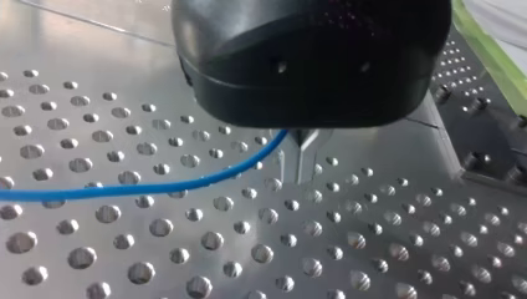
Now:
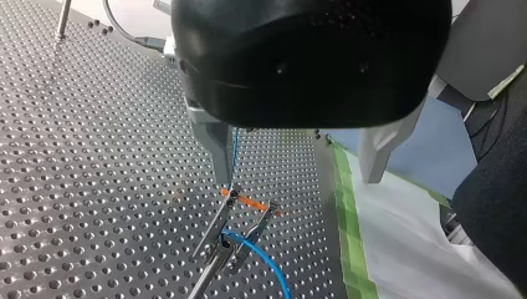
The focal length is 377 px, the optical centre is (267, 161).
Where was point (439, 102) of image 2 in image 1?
out of view
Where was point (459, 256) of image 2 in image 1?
out of view
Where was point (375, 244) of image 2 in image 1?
[485, 19]
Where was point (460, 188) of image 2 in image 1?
out of view
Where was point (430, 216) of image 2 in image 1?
out of view
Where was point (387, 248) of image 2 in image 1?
[498, 23]
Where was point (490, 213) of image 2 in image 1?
out of view
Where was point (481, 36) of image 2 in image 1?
out of view
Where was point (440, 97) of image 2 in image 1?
out of view
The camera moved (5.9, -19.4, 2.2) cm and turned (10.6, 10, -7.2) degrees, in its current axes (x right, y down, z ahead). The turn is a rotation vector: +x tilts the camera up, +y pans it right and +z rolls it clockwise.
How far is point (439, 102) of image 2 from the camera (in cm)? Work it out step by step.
Same point in image 1: out of view, so can't triangulate
Depth ≈ 129.0 cm
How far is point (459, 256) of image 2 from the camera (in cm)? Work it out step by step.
Same point in image 1: out of view, so can't triangulate
Depth ≈ 76.2 cm
